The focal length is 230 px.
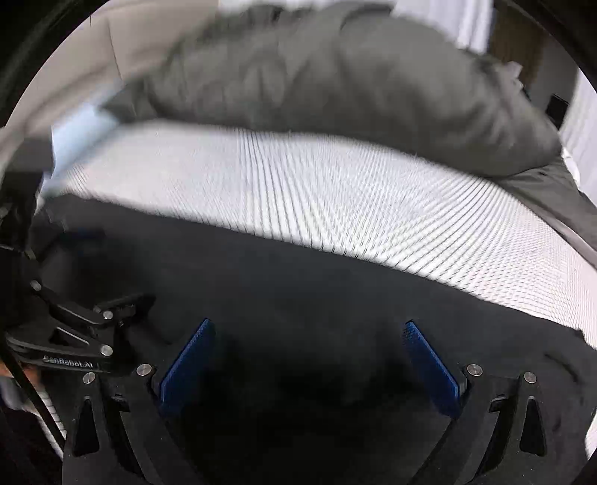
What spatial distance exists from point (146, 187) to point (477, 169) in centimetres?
51.4

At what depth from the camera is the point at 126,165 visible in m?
0.29

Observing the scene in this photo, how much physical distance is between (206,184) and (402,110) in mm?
287

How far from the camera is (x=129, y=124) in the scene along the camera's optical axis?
1.499 ft

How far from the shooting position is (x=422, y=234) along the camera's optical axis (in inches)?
8.23

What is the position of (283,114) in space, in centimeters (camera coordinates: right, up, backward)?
(-3.6, 23.4, -32.7)

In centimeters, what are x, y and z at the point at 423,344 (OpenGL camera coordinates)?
(5.1, -3.8, -8.5)

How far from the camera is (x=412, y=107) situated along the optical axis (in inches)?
9.95

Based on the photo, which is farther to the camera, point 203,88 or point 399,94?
point 203,88

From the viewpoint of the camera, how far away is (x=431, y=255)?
193mm

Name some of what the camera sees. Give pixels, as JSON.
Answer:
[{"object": "light blue pillow", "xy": [81, 123]}, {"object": "beige headboard", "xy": [93, 44]}, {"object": "pants", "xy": [335, 283]}]

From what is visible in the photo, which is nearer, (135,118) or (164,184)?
(164,184)

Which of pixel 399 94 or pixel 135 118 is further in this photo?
pixel 135 118

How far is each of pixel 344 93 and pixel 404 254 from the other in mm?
254

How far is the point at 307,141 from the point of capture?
326 mm

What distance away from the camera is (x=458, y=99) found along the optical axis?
0.714ft

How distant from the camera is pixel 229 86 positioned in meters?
0.33

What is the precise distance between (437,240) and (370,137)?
0.21 meters
